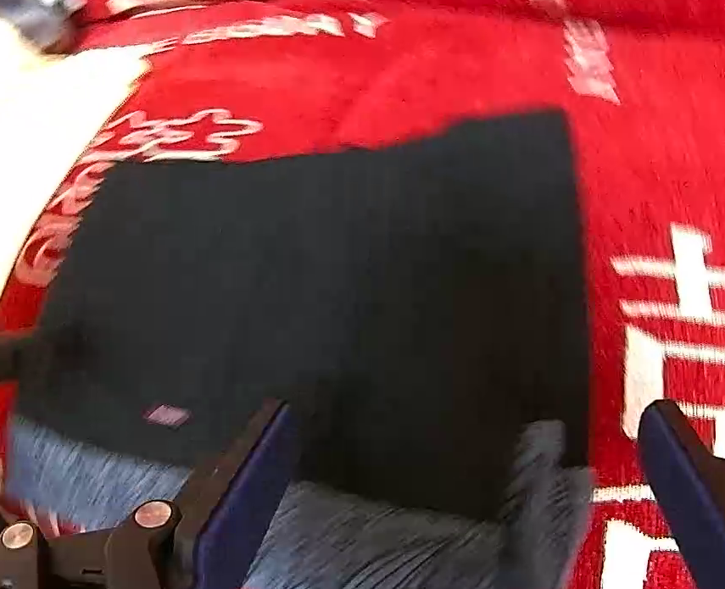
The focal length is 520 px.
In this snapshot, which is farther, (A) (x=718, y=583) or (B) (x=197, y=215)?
(B) (x=197, y=215)

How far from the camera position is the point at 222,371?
0.21 m

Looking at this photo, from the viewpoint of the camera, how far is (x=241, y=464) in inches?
3.73

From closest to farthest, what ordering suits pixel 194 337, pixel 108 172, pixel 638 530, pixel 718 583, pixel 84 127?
pixel 718 583 → pixel 638 530 → pixel 194 337 → pixel 108 172 → pixel 84 127

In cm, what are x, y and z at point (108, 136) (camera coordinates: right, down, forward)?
(-22.9, -13.2, 40.7)

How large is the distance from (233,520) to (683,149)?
334mm

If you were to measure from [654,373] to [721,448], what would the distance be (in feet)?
0.16

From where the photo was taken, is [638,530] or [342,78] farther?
[342,78]

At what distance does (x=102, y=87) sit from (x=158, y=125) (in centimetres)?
11.5

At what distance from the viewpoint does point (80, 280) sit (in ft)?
0.87

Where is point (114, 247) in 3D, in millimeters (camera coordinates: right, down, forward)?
(-141, -24, 271)

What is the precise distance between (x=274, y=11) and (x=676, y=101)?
15.35 inches

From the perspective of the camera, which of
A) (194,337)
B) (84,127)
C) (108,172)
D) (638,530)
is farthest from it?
(84,127)

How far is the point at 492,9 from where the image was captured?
0.42m

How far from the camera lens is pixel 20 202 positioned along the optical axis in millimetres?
388

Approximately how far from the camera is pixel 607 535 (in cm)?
18.2

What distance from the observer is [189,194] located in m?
0.27

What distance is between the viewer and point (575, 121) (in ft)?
1.04

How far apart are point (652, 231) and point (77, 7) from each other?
0.74 metres

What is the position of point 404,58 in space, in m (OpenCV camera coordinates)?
(0.031, -0.207, 0.426)

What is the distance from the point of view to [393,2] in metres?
0.45

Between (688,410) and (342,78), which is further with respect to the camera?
(342,78)

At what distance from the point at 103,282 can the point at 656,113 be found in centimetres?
37.0
